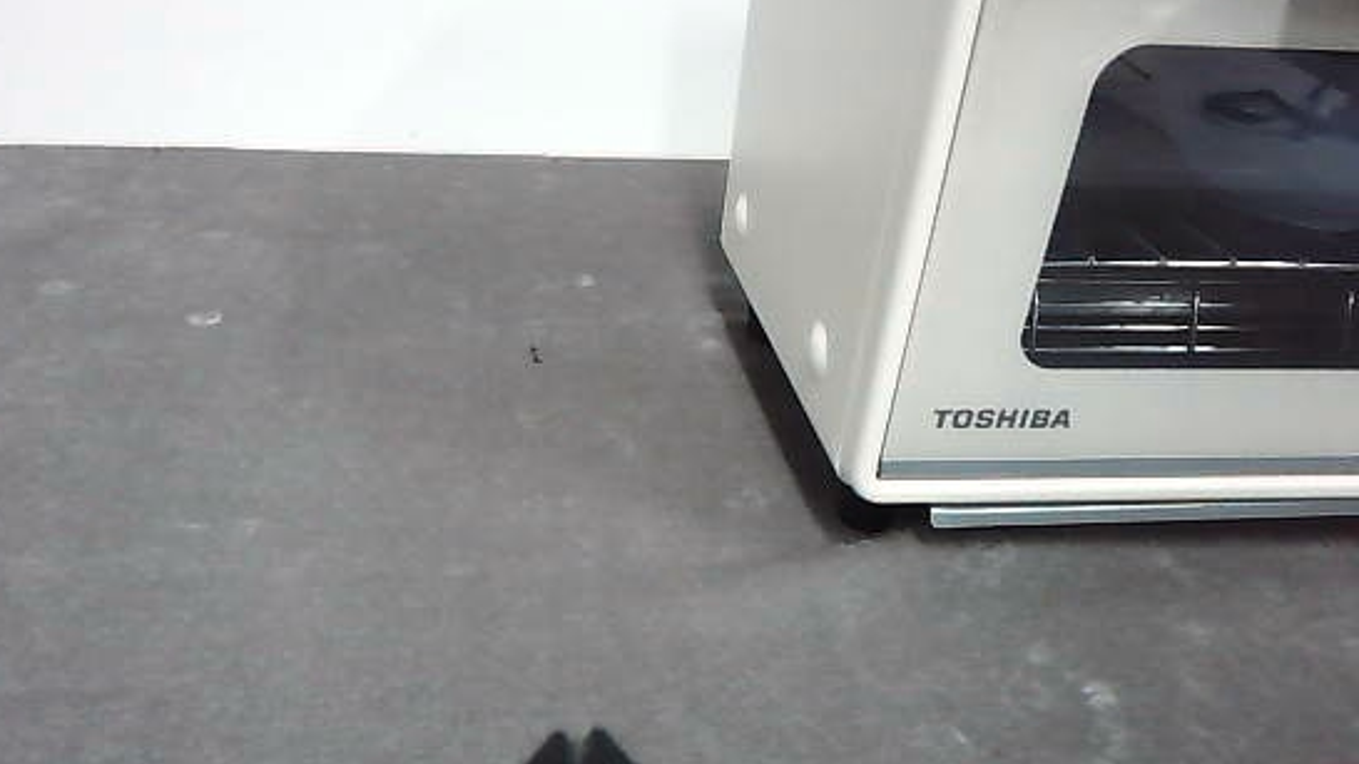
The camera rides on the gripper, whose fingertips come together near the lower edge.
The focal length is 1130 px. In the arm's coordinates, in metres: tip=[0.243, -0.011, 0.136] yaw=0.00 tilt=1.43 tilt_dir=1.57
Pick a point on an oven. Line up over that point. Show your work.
Oven: at (1064, 190)
Going straight down, the gripper lands: below the image
Gap right in the image ~ 0.124 m
Gap up in the image ~ 0.202 m
Image right, in the arm's axes = (cos(yaw), sin(yaw)) = (cos(0.00), sin(0.00)) = (1.000, 0.000)
Image up, in the arm's axes = (-sin(yaw), cos(yaw)) = (0.000, 1.000)
Move = gap right * image right + gap up * image up = 0.124 * (1.000, 0.000) + 0.202 * (0.000, 1.000) = (0.124, 0.202) m
Goal = tip + move = (0.243, -0.011) + (0.124, 0.202) = (0.367, 0.191) m
Length of the move = sqrt(0.124**2 + 0.202**2) = 0.237 m
Lined up already (within 0.02 m)? 0.237 >= 0.02, so no
